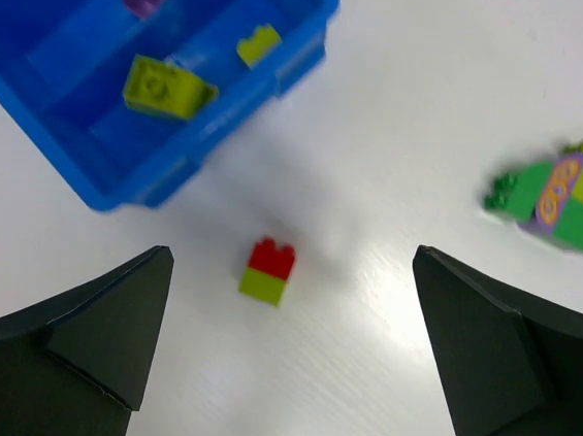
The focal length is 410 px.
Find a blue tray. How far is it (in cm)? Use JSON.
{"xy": [52, 39], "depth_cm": 32.8}
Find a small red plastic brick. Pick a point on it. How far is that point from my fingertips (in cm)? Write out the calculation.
Where the fingertips would meet: pixel (291, 255), depth ≈ 14.9 cm
Small red plastic brick: pixel (274, 261), depth ≈ 28.9 cm
Forward = object depth - fingertip depth = 28.9 - 14.9 = 14.0 cm
Right of the fingertips ≈ -1.5 cm
Down from the fingertips ≈ 2.4 cm
Straight-line distance = √(forward² + right² + down²) = √(14.0² + (-1.5)² + 2.4²) = 14.3 cm
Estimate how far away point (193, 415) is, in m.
0.312
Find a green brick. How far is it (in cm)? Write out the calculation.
Location: (263, 287)
Edges: (243, 279), (282, 294)
Size in pixels = √((282 - 243)² + (294 - 279)²) = 42 px
Actual size ≈ 3.0 cm
Distance from the camera = focal length × actual size / size in pixels = 410 × 3.0 / 42 = 29.3 cm
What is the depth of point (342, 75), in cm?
32.7
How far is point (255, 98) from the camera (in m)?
0.286
